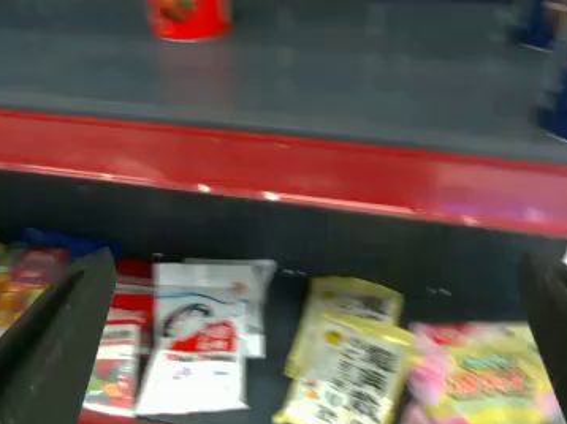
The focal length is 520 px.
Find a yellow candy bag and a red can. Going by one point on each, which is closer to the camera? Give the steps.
Yellow candy bag: at (346, 388), depth ≈ 66.0 cm
Red can: at (195, 26), depth ≈ 43.5 cm
Depths: 43.5 < 66.0
Closer: red can
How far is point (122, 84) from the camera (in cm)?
38.1
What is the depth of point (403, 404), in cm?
66.1
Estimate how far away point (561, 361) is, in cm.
10.7
